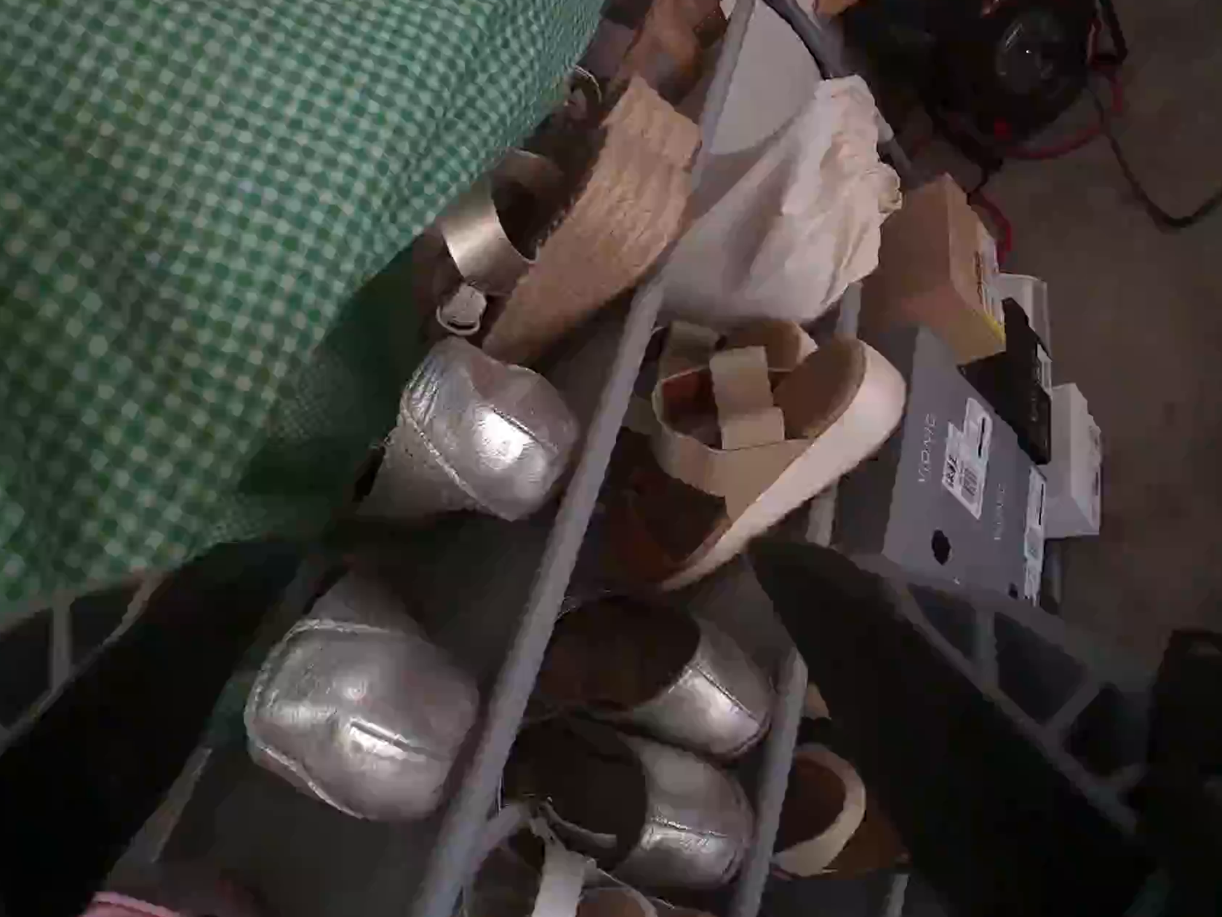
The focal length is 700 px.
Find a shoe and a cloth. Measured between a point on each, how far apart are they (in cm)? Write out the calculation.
Shoe: at (758, 420), depth ≈ 39.0 cm
Cloth: at (150, 109), depth ≈ 16.7 cm
Gap across the image ≈ 24.3 cm
Depth gap = 39.0 − 16.7 = 22.3 cm
Straight-line distance = √(gap across the image² + depth gap²) = √(24.3² + 22.3²) = 33.0 cm
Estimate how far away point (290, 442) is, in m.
0.505
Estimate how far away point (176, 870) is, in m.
0.324
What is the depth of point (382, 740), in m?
0.217
